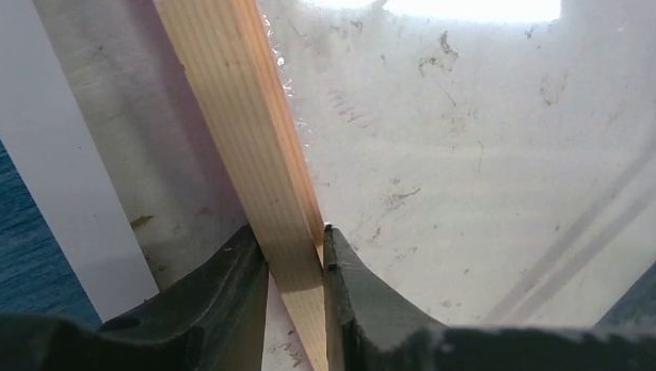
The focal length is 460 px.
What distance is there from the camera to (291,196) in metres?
0.123

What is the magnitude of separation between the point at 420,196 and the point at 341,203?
1.78 inches

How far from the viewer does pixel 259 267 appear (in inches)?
5.13

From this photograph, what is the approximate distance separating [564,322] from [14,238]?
41.3 cm

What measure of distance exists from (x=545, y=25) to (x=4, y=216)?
21.6 centimetres

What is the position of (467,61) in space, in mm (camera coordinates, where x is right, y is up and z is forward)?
(55, 49, 184)

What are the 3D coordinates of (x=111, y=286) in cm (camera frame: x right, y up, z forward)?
(-6.0, -2.8, 12.5)

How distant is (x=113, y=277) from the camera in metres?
0.124

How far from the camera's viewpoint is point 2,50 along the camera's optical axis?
9.0 cm

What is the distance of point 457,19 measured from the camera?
0.561 ft

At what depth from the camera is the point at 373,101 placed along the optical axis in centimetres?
16.1

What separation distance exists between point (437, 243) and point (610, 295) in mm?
325

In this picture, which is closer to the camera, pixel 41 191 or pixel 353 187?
pixel 41 191

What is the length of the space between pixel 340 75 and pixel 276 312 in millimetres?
90

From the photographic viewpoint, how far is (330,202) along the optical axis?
0.167 metres

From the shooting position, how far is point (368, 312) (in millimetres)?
79

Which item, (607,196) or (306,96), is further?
(607,196)

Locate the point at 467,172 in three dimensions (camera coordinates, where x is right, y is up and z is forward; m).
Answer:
(0.064, 0.006, 0.215)

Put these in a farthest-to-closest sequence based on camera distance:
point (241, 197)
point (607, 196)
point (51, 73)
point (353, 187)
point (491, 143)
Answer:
point (607, 196) → point (491, 143) → point (353, 187) → point (241, 197) → point (51, 73)

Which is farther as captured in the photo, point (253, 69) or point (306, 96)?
point (306, 96)

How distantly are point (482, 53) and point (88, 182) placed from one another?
0.503 feet

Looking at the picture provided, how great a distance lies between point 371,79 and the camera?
0.157 metres

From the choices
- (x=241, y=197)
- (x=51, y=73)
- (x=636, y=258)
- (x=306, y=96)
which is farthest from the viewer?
(x=636, y=258)
